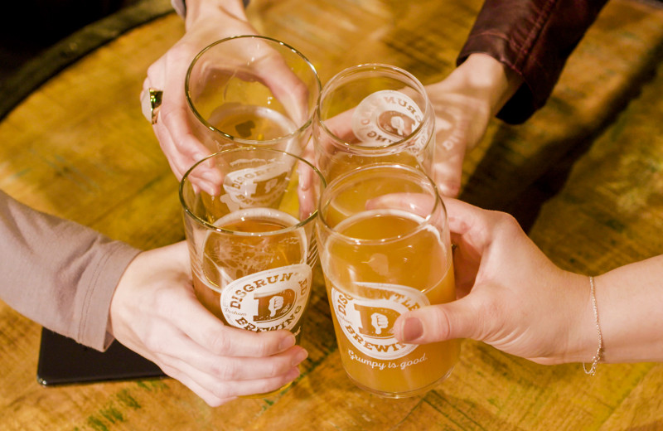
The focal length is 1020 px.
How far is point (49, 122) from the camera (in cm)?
77.4
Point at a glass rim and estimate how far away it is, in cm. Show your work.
Location: (240, 233)
Edges: (179, 196), (325, 186)
Span in the image = sqrt((325 - 179)**2 + (196 - 186)**2) = 146 px
Real span ~ 7.5 cm
Distance from the camera = focal length * real span / span in the image = 1020 * 7.5 / 146 = 52.4 cm
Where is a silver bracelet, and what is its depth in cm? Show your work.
Location: (598, 331)
Edges: (592, 277), (594, 374)
Span in the image = sqrt((594 - 592)**2 + (374 - 277)**2) = 97 px
Real span ~ 5.7 cm
Distance from the camera = focal length * real span / span in the image = 1020 * 5.7 / 97 = 59.9 cm
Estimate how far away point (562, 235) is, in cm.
69.2
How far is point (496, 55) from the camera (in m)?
0.747
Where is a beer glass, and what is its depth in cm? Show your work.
Location: (252, 237)
Edges: (247, 147), (264, 394)
Span in the image = sqrt((264 - 247)**2 + (394 - 147)**2) = 248 px
Real span ~ 13.4 cm
Distance from the camera = focal length * real span / span in the image = 1020 * 13.4 / 248 = 55.1 cm
